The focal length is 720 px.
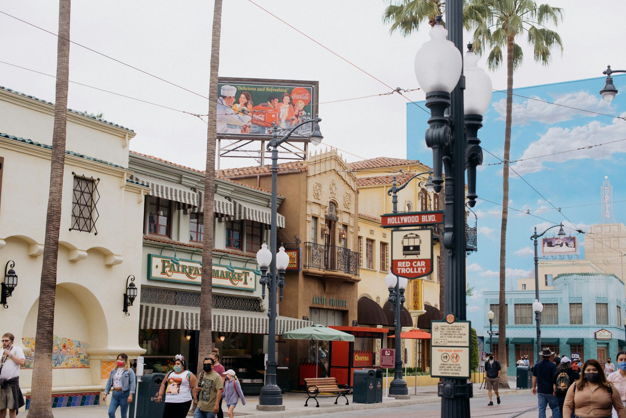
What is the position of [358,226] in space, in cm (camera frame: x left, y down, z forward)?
(-224, 87, 3534)

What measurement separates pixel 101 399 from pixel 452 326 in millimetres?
15904

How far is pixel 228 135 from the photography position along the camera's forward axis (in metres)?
37.5

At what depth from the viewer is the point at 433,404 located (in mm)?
26219

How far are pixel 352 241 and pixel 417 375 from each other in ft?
27.2

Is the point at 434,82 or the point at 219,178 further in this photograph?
the point at 219,178

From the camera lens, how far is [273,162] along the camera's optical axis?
21.8 meters

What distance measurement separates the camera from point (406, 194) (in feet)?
132

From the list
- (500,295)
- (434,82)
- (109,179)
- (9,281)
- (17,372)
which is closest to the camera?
(434,82)

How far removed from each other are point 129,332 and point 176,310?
7.65ft

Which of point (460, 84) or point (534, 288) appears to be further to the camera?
point (534, 288)

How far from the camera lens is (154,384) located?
15508 mm

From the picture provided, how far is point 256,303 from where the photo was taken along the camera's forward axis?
2841cm

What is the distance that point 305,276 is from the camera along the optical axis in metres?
30.1

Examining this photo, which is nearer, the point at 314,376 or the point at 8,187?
the point at 8,187

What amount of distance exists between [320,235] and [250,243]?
350cm

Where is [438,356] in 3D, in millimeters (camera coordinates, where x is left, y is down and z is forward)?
(-1165, 1364, 6695)

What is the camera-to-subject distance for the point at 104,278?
2067 cm

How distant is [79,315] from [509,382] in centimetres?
3972

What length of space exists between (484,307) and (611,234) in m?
17.2

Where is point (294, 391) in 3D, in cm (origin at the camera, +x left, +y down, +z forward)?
(78, 755, 2992)

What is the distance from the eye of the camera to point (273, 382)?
21.1 meters

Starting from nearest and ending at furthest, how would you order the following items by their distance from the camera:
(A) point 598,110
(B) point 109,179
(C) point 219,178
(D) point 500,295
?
(B) point 109,179, (C) point 219,178, (D) point 500,295, (A) point 598,110
